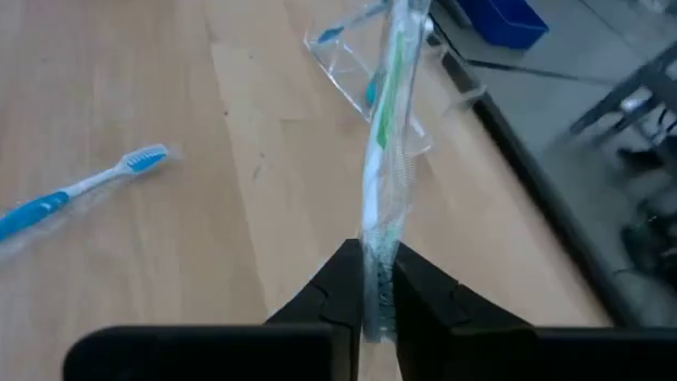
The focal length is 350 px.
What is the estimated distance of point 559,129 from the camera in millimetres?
2341

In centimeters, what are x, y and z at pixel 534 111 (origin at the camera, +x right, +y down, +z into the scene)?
(132.2, -53.5, 235.8)

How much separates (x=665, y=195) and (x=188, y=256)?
309.0cm

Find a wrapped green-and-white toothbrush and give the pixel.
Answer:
(384,137)

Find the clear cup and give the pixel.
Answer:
[357,71]

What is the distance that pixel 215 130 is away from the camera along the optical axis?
28.0 cm

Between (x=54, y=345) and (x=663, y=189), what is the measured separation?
3.23 metres

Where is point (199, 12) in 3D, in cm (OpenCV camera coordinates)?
(-14.2, -18.1, 35.3)

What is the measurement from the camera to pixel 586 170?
2159 millimetres

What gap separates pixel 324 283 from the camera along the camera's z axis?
73 mm

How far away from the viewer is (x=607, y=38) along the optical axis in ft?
12.40

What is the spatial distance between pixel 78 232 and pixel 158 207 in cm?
4.5

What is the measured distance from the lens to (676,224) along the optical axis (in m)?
2.10

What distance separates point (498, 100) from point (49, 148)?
2437 millimetres

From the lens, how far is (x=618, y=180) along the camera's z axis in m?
2.24

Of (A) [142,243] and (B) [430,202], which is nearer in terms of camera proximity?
(A) [142,243]

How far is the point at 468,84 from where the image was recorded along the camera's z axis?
0.45m

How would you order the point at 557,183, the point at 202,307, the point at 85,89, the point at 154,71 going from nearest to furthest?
1. the point at 202,307
2. the point at 85,89
3. the point at 154,71
4. the point at 557,183

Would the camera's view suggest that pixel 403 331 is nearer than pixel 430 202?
Yes
